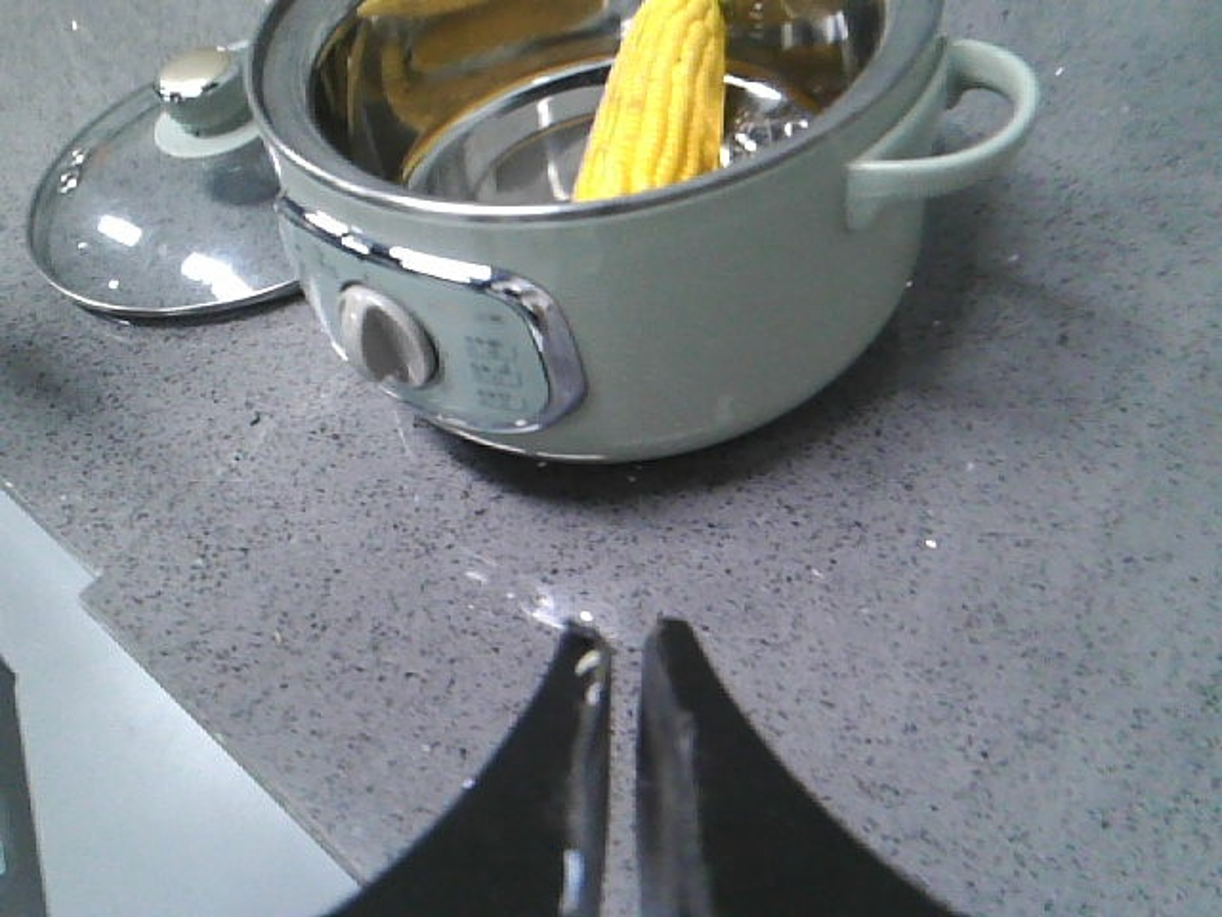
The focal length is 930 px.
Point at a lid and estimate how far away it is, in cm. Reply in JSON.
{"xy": [149, 214], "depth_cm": 49.5}
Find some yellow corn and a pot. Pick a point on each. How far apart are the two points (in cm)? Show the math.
Yellow corn: pixel (655, 134), depth ≈ 33.1 cm
Pot: pixel (642, 325), depth ≈ 27.9 cm
Gap across the image ≈ 7.4 cm
Depth gap = 33.1 − 27.9 = 5.2 cm
Distance = √(gap across the image² + depth gap²) = √(7.4² + 5.2²) = 9.0 cm
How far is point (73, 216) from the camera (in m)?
0.502
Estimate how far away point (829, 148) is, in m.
0.260
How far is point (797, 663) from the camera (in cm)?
30.4
